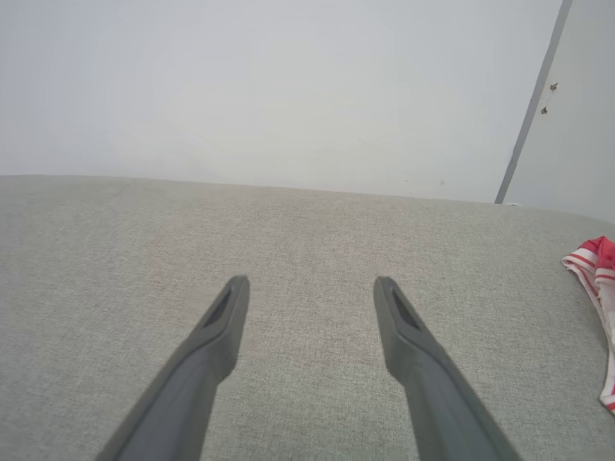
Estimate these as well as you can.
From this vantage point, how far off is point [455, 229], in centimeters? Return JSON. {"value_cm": 33.6}
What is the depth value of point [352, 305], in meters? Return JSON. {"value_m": 0.242}
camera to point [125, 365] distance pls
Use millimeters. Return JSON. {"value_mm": 205}
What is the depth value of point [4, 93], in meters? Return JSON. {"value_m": 0.647}
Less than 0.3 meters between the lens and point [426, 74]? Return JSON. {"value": false}
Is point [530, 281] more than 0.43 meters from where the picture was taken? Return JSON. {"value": false}
